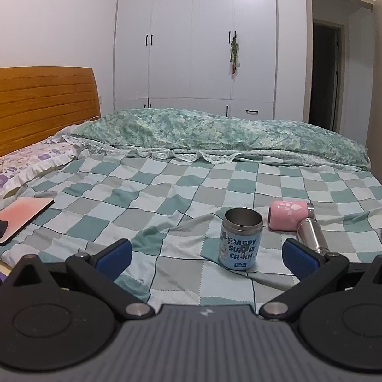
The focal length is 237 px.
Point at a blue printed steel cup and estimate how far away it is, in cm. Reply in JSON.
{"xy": [242, 243], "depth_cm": 42.2}
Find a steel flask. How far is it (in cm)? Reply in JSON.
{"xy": [311, 235], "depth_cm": 49.1}
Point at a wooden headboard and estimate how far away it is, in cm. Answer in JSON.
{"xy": [26, 104], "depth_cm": 109.4}
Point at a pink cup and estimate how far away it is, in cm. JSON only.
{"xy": [288, 215], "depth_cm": 56.3}
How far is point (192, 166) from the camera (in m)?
1.024
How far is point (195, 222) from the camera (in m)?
0.603
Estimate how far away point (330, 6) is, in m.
2.409
